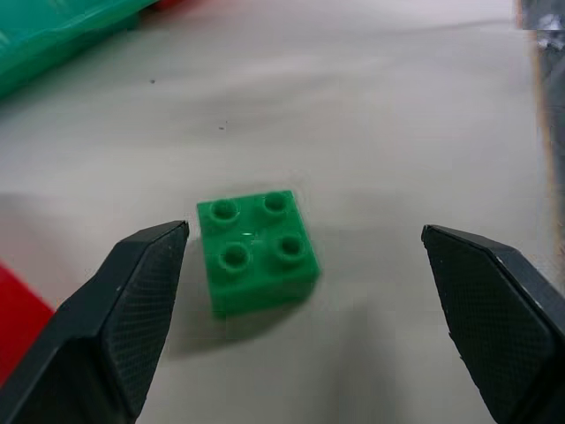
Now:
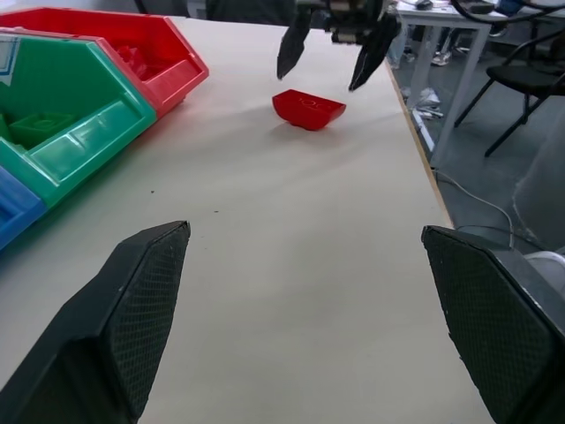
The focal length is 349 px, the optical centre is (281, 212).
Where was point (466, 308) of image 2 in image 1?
on the gripper
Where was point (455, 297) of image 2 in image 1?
on the gripper
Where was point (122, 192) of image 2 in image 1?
[117, 77]
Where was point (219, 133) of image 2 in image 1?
[259, 18]
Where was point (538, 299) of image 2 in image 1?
on the gripper
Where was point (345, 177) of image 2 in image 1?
[407, 103]
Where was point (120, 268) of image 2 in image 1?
on the gripper
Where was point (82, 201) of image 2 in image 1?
[68, 82]
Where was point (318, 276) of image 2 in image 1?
[325, 238]
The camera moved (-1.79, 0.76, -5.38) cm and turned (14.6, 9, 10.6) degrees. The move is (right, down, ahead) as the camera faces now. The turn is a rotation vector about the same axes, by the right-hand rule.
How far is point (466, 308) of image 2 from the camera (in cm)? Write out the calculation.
Same point in image 1: it moves with the camera, so can't triangulate
Depth by eye ≈ 7.9 cm
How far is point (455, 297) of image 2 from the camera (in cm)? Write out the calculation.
Same point in image 1: it moves with the camera, so can't triangulate
Depth by eye ≈ 8.4 cm
